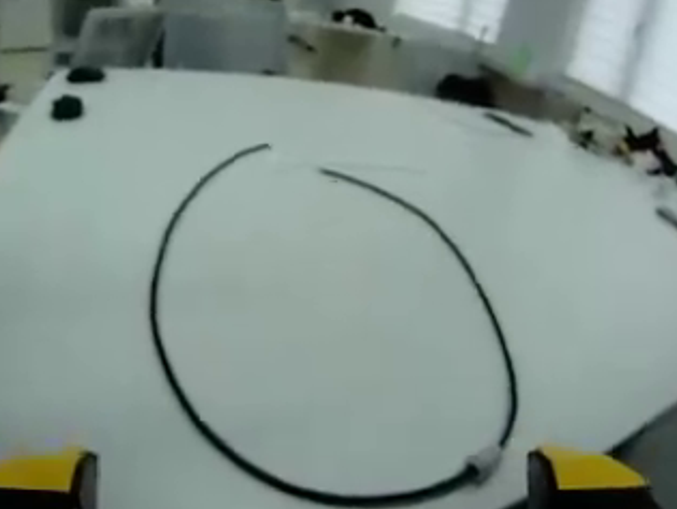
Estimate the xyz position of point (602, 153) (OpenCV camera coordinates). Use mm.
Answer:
(1009, -379, 1494)

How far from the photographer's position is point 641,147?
1525 mm

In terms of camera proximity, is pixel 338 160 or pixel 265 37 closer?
pixel 338 160

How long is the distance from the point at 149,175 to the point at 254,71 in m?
1.036

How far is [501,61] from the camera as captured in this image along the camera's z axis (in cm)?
288.8

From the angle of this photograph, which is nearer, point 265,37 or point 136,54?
point 136,54

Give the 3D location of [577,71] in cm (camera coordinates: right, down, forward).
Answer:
(152.4, -114.3, 243.4)

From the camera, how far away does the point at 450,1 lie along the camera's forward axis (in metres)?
3.400

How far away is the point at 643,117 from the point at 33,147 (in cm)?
271.1

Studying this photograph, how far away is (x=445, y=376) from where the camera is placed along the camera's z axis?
1.270 ft

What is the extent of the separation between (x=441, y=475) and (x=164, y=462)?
19.4cm

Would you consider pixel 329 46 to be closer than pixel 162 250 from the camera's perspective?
No

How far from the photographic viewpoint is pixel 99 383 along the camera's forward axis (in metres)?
0.294

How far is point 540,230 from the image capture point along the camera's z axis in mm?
712

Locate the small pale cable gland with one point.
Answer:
[480,467]

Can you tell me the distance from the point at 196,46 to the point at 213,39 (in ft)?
0.216

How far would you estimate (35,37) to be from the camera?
3622 millimetres

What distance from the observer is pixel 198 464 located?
265 mm
